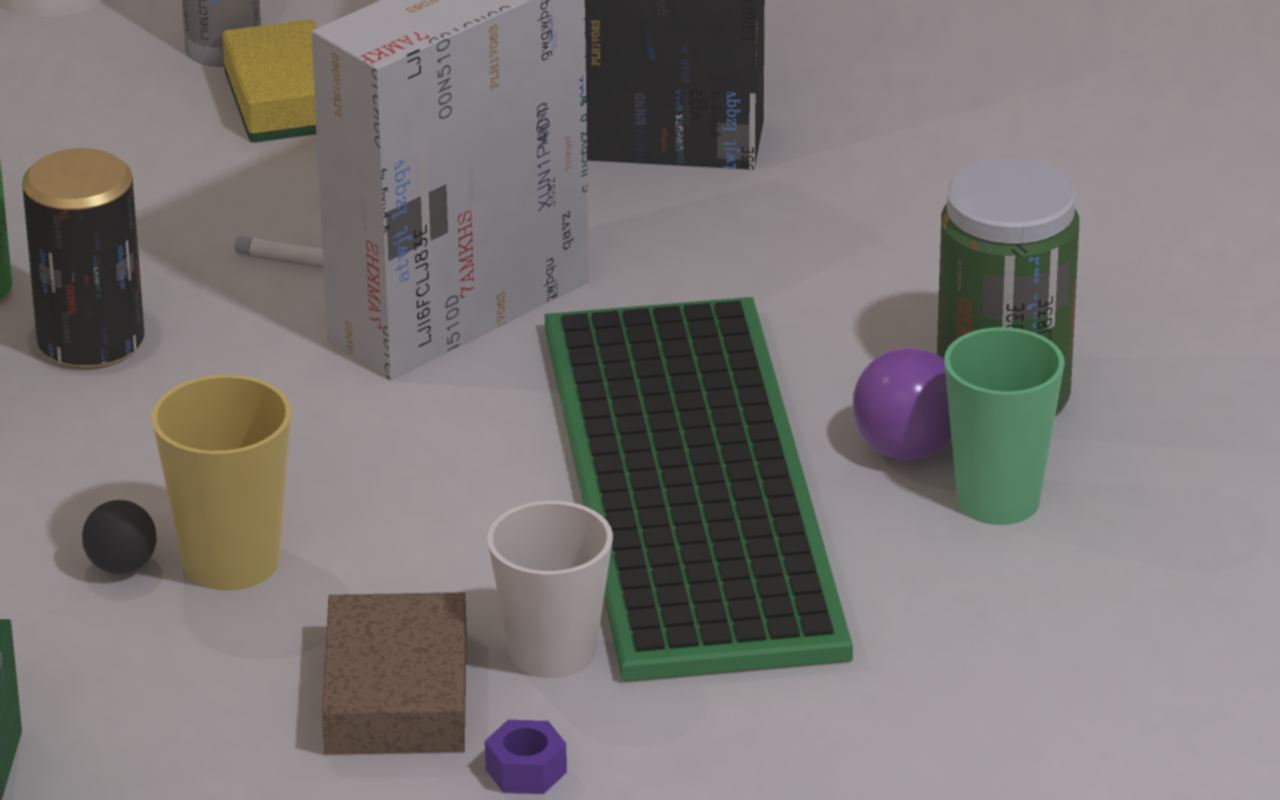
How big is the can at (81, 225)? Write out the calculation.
Actual size ≈ 13.4 cm
Edges: (74, 148), (94, 367)
Size in the image = √((94 - 74)² + (367 - 148)²) = 220 px
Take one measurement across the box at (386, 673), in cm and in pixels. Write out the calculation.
Actual size ≈ 7.7 cm
Edges: (324, 674), (465, 672)
Size in the image = √((465 - 324)² + (674 - 672)²) = 141 px
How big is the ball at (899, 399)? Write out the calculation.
Actual size ≈ 6.5 cm
Edges: (895, 349), (905, 459)
Size in the image = √((905 - 895)² + (459 - 349)²) = 110 px
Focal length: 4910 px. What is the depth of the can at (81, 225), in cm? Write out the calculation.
Distance = focal length · actual size / size in the image = 4910 · 13.4 / 220 = 299.1 cm
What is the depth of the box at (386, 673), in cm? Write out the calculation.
Distance = focal length · actual size / size in the image = 4910 · 7.7 / 141 = 268.1 cm
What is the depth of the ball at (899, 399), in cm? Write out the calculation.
Distance = focal length · actual size / size in the image = 4910 · 6.5 / 110 = 290.1 cm
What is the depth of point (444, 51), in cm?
288.8
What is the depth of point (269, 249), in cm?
308.7
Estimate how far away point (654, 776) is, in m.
2.663
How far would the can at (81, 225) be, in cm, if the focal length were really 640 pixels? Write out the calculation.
Distance = focal length · actual size / size in the image = 640 · 13.4 / 220 = 39.0 cm
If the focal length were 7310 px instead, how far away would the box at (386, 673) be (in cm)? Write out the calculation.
Distance = focal length · actual size / size in the image = 7310 · 7.7 / 141 = 399.2 cm
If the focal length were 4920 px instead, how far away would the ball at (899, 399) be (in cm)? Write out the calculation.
Distance = focal length · actual size / size in the image = 4920 · 6.5 / 110 = 290.7 cm
